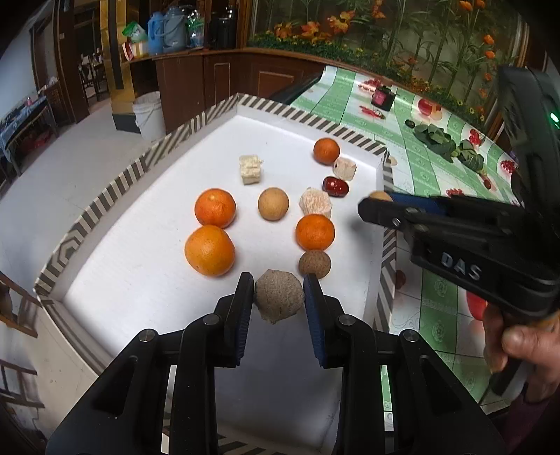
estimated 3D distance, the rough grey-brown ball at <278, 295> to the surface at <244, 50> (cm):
145.9
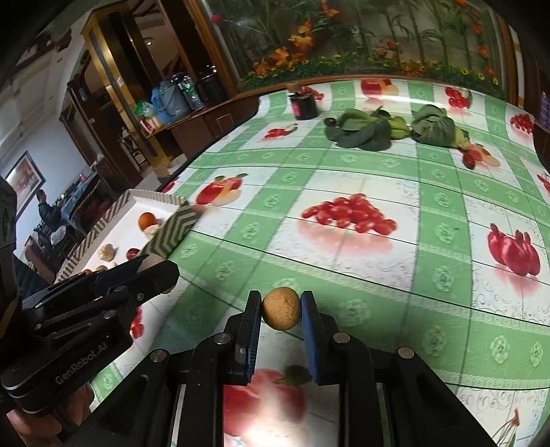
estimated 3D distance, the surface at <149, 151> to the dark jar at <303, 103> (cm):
217.6
